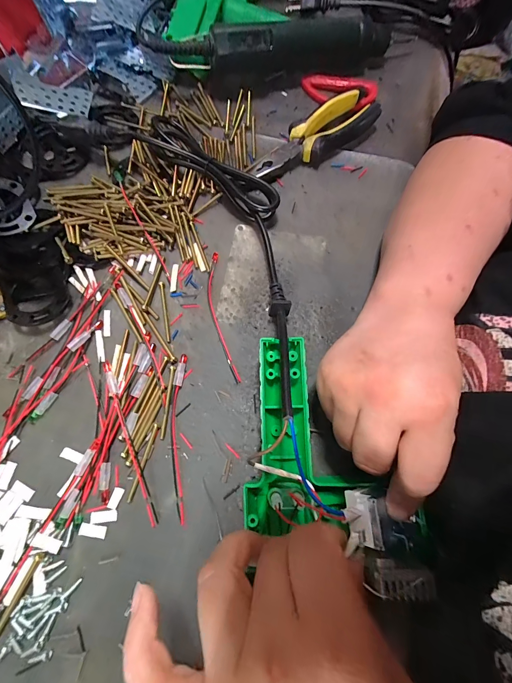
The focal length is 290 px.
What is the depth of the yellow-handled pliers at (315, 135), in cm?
31.4
